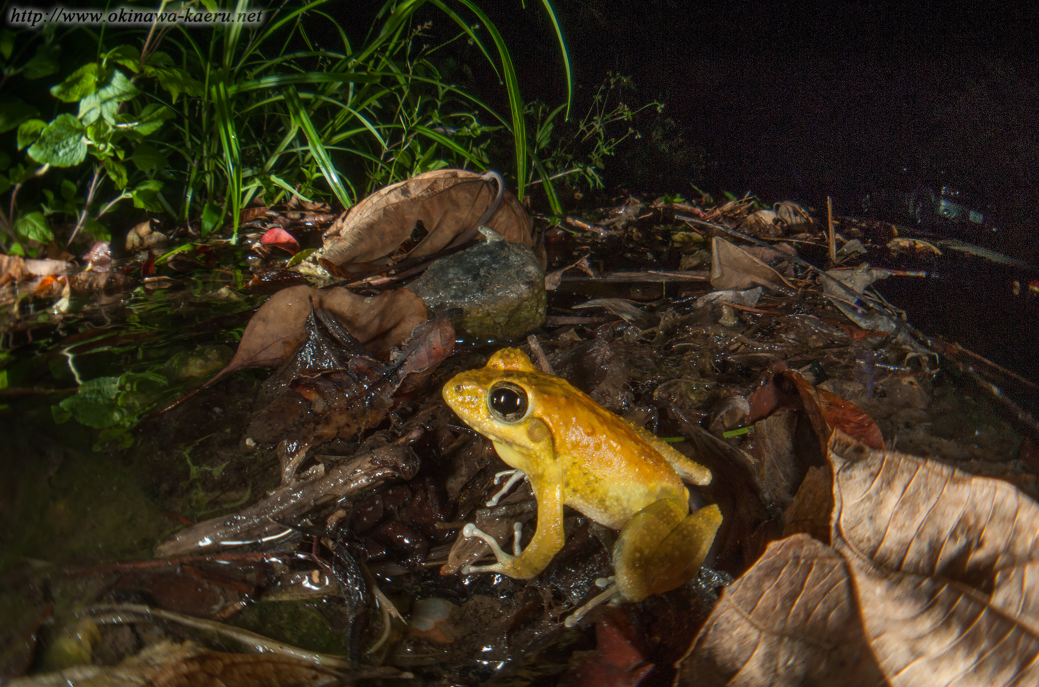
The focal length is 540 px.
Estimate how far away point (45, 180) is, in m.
0.20
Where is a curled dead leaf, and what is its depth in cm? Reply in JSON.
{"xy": [294, 313], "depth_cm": 12.2}
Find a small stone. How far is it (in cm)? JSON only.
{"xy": [487, 290], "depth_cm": 15.2}
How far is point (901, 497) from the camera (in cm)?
7.0
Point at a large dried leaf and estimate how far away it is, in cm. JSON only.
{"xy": [426, 207], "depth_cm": 16.8}
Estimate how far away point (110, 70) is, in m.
0.17
